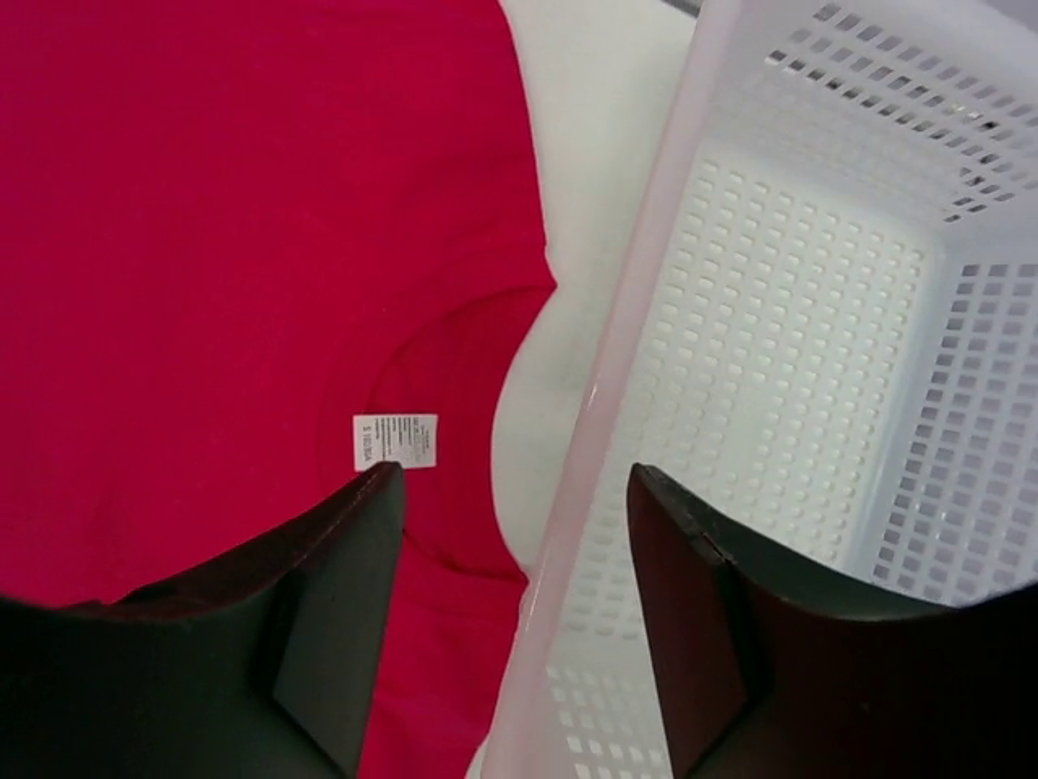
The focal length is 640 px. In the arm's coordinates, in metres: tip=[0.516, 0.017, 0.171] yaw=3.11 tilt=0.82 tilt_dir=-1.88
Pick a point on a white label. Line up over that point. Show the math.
White label: at (401, 438)
Spot straight below the gripper: (422, 407)
Error right in the picture ≈ -0.010 m
Error up in the picture ≈ -0.014 m
Picture right, in the arm's axes = (cos(yaw), sin(yaw)) = (cos(3.11), sin(3.11)) = (-1.000, 0.032)
Picture up, in the arm's axes = (-sin(yaw), cos(yaw)) = (-0.032, -1.000)
Move = error right × picture right + error up × picture up = -0.010 × (-1.000, 0.032) + (-0.014) × (-0.032, -1.000) = (0.010, 0.014) m
New position = tip + move = (0.516, 0.017) + (0.010, 0.014) = (0.526, 0.031) m
Distance to move = √(0.010² + 0.014²) = 0.017 m
Already lined up (within 0.02 m)? 0.017 < 0.02, so yes
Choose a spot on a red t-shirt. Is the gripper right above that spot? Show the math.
Red t-shirt: at (271, 236)
Spot straight below the gripper: (422, 407)
Error right in the picture ≈ -0.066 m
Error up in the picture ≈ 0.079 m
Picture right, in the arm's axes = (cos(yaw), sin(yaw)) = (cos(3.11), sin(3.11)) = (-1.000, 0.032)
Picture up, in the arm's axes = (-sin(yaw), cos(yaw)) = (-0.032, -1.000)
Move = error right × picture right + error up × picture up = -0.066 × (-1.000, 0.032) + 0.079 × (-0.032, -1.000) = (0.063, -0.081) m
New position = tip + move = (0.516, 0.017) + (0.063, -0.081) = (0.579, -0.064) m
Distance to move = √(0.063² + (-0.081)²) = 0.103 m
Lined up (within 0.02 m)? 0.103 ≥ 0.02, so no
